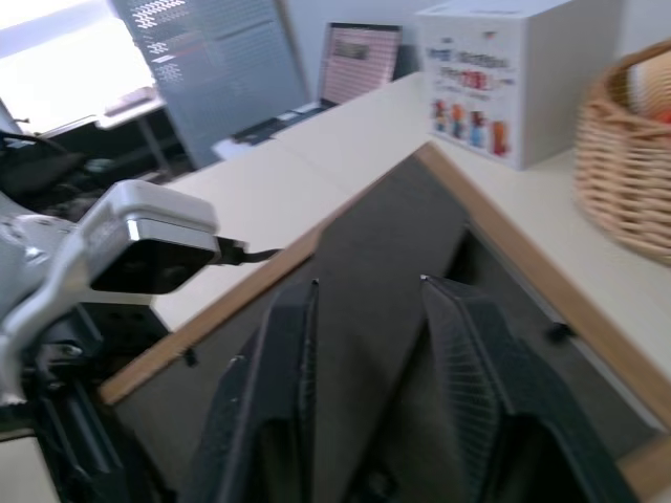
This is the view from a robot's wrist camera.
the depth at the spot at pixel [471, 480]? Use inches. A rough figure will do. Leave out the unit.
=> 3
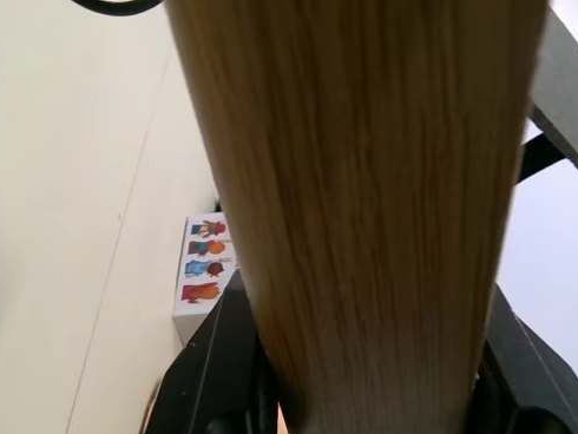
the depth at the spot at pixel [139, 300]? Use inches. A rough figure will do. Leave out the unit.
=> 15
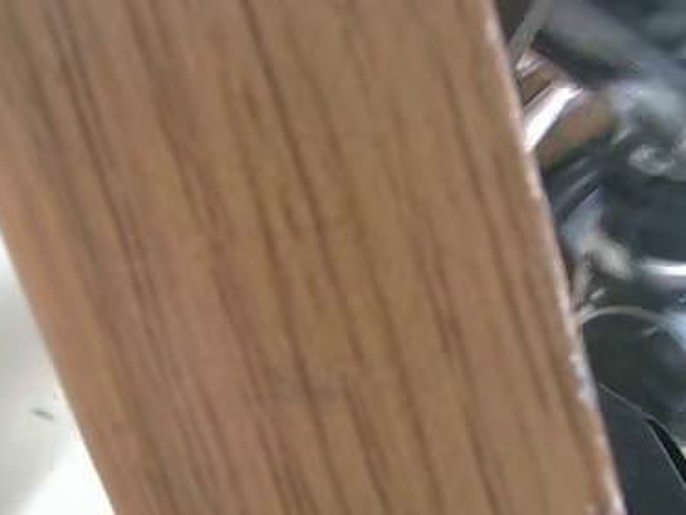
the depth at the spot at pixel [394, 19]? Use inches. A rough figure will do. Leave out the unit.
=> 2
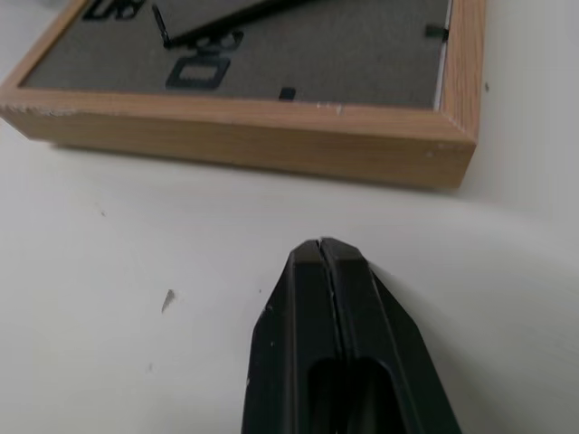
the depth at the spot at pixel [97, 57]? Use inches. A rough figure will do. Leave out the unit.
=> 6
